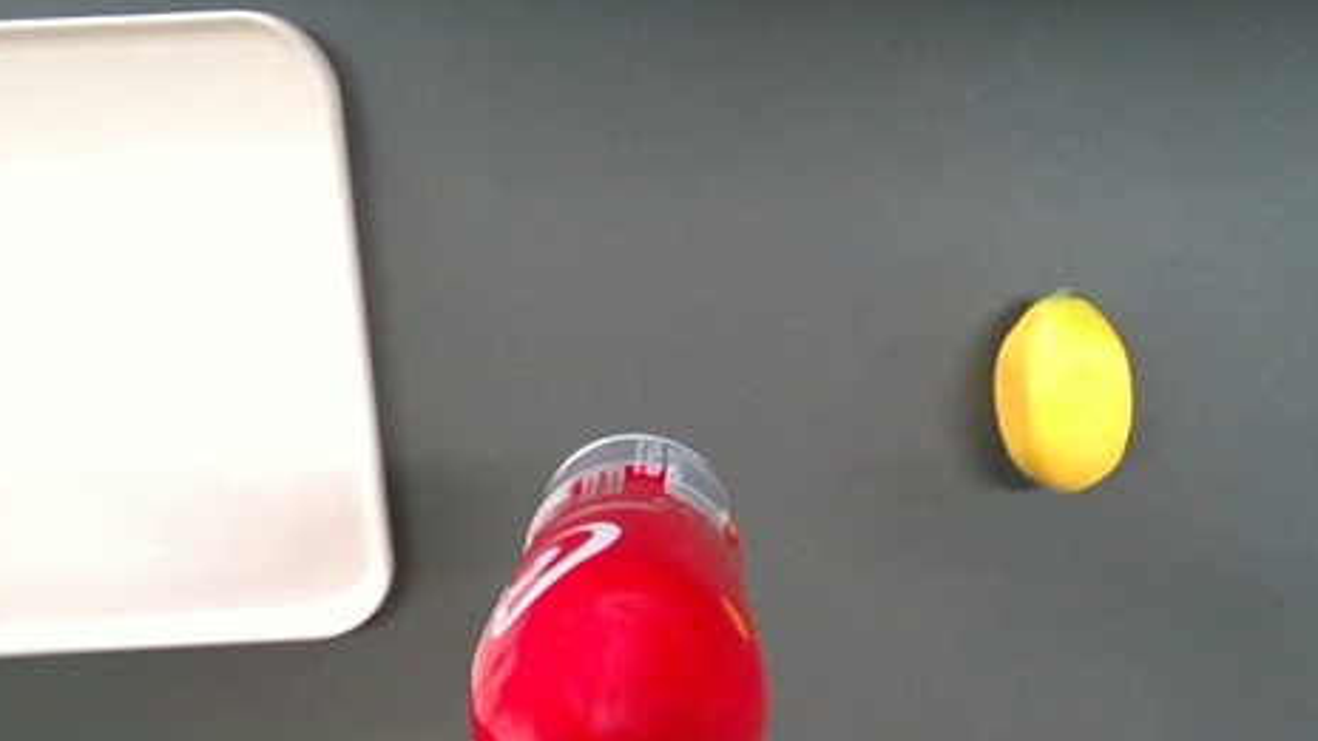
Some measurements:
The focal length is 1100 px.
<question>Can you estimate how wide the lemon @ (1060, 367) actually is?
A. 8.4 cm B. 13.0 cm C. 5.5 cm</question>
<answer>C</answer>
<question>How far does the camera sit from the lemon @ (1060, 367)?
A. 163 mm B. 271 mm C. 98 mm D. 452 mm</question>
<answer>D</answer>
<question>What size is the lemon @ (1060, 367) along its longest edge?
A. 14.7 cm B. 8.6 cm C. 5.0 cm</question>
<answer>B</answer>
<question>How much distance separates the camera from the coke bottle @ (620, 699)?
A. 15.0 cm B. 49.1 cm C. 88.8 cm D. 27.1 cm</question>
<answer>A</answer>
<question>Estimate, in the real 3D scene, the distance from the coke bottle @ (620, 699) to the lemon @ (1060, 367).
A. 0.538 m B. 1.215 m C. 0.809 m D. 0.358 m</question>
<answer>D</answer>
